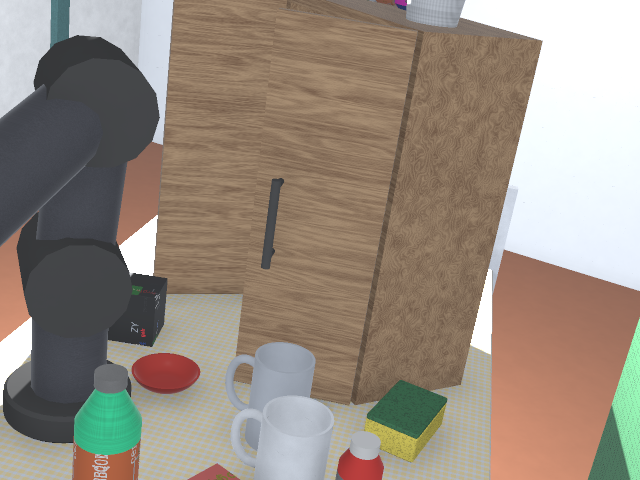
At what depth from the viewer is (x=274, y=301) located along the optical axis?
1.023 metres

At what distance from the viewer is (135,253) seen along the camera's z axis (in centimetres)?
140.5

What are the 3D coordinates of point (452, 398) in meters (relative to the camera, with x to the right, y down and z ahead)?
(0.180, 0.215, 1.115)

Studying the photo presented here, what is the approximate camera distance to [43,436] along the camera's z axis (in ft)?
2.955

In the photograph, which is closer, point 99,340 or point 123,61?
point 123,61

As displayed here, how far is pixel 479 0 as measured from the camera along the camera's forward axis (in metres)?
3.440

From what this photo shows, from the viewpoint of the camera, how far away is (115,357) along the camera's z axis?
1089mm

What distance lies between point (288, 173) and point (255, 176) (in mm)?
285

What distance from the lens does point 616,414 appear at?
1583 mm

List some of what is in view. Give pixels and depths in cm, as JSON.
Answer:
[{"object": "sponge", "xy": [406, 419], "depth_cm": 97.8}]

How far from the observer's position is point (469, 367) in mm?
1201

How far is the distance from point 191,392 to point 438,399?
312mm

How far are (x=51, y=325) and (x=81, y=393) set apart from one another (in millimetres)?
107

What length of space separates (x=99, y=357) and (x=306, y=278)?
0.852ft

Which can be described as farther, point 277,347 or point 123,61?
point 277,347

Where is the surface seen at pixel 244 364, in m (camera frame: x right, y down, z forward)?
(-0.098, 0.161, 1.062)

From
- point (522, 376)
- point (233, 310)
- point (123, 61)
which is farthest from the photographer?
point (522, 376)

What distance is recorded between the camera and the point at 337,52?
90.4 centimetres
